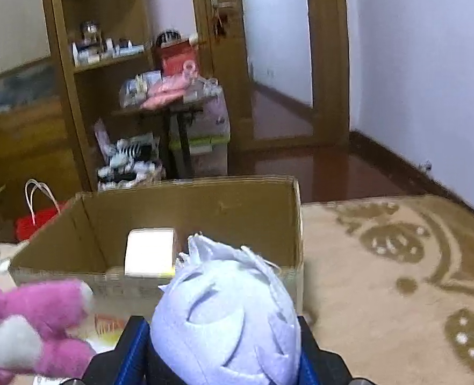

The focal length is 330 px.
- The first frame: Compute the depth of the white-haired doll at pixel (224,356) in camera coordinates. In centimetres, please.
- About 7.7cm.
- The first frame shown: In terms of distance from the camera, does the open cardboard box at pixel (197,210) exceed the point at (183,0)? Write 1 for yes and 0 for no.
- 0
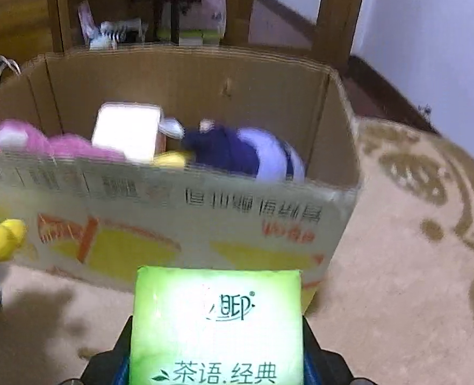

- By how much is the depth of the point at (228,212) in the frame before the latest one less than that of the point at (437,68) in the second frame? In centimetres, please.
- 90.4cm.
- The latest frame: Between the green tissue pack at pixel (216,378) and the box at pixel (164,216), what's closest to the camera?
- The green tissue pack.
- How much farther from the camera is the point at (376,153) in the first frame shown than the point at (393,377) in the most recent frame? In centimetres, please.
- 169.6cm.
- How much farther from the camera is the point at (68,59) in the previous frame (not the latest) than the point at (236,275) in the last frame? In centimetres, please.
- 103.5cm.
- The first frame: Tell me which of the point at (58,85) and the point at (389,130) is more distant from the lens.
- The point at (389,130).
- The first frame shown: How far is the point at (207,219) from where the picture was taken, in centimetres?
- About 34.5cm.
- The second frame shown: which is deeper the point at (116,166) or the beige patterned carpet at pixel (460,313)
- The beige patterned carpet at pixel (460,313).
